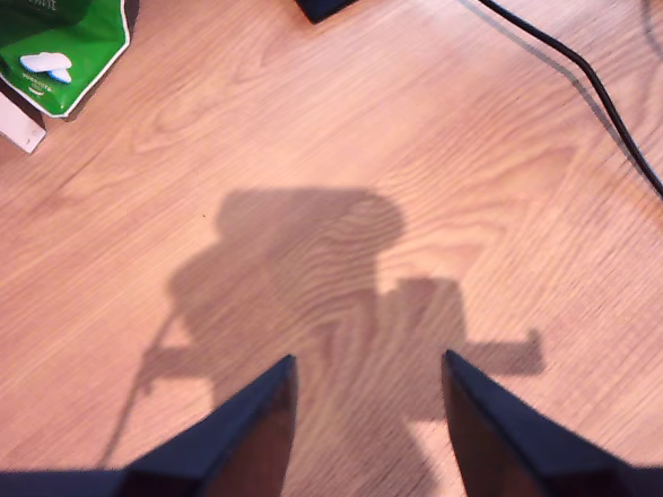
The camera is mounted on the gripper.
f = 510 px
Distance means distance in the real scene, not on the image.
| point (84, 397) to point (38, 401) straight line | 0.024 m |
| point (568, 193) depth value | 0.263 m |
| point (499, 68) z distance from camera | 0.288 m |
